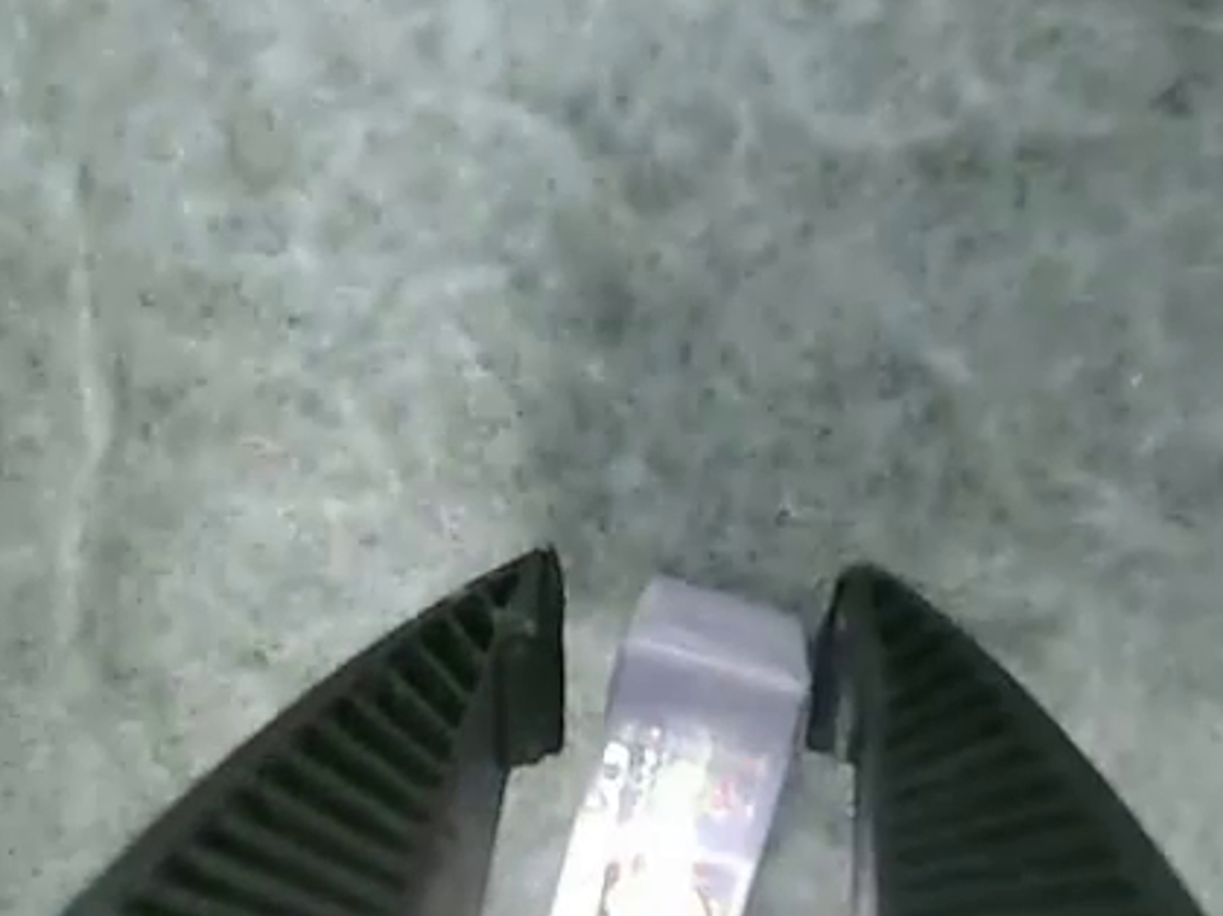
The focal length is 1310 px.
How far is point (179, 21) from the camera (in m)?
0.122
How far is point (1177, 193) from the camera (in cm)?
11.2
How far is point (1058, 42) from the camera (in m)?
0.111
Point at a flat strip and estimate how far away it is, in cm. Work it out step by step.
Position in the image: (658, 853)
Endpoints: (574, 827), (755, 874)
Size in pixels = √((755 − 574)² + (874 − 827)²) = 187 px
Physical size ≈ 1.7 cm
Depth = focal length × physical size ÷ size in pixels = 1310 × 1.7 ÷ 187 = 11.9 cm
